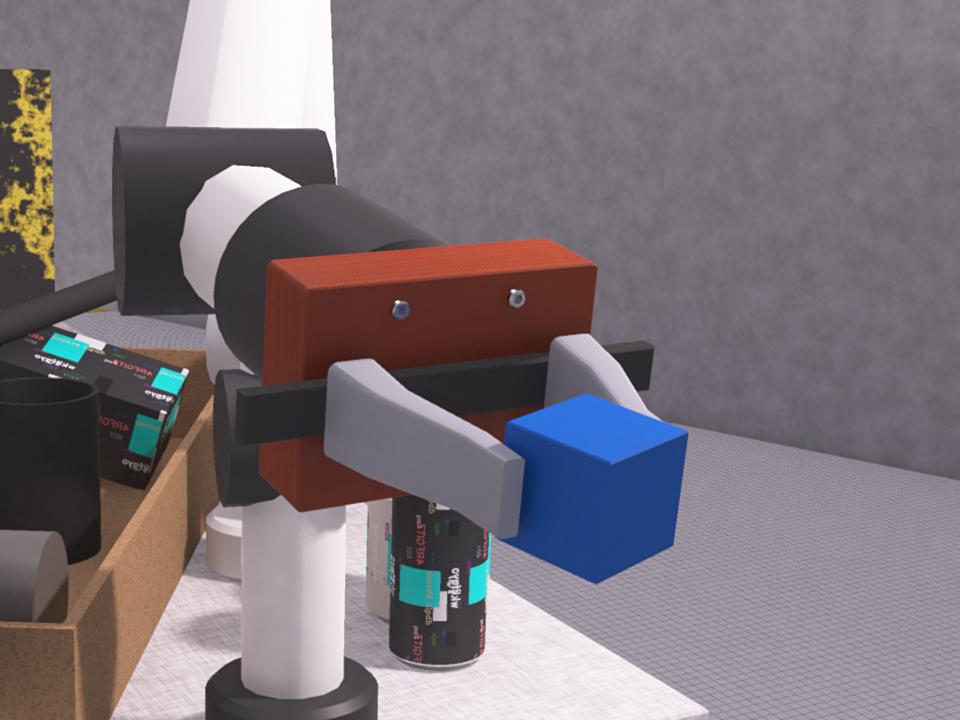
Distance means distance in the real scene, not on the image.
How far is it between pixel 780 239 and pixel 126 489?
10.126 feet

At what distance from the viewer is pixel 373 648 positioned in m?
0.930

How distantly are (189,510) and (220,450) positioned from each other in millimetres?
299

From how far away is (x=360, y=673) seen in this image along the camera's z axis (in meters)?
0.807

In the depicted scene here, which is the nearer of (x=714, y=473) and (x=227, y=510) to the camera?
(x=227, y=510)

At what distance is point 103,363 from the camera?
3.934 feet

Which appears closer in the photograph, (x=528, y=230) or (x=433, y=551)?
(x=433, y=551)

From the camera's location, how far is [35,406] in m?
1.008

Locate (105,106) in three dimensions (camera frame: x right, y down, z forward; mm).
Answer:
(-1228, -831, 5479)

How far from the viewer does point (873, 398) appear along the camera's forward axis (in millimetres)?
4012

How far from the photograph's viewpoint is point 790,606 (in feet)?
10.018

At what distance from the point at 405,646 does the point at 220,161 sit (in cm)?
42.7

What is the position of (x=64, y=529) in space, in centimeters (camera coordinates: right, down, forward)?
(-25.6, 10.5, 103.1)

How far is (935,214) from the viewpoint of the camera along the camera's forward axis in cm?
385.1

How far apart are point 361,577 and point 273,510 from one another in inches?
11.57

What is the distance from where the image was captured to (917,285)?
12.803 ft

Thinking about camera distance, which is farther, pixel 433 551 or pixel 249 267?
pixel 433 551

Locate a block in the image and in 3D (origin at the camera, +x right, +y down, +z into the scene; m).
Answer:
(596, 485), at (0.025, 0.027, 0.361)
